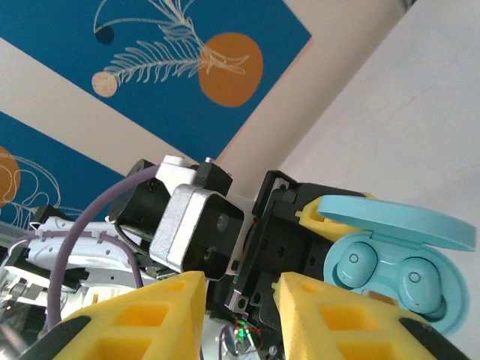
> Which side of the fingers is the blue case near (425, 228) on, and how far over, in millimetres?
Around 60 millimetres to the right.
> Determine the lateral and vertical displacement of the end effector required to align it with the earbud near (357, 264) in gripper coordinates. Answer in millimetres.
It's 52 millimetres to the right and 22 millimetres down.
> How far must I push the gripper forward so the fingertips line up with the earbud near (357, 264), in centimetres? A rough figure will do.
I'd say 3 centimetres.
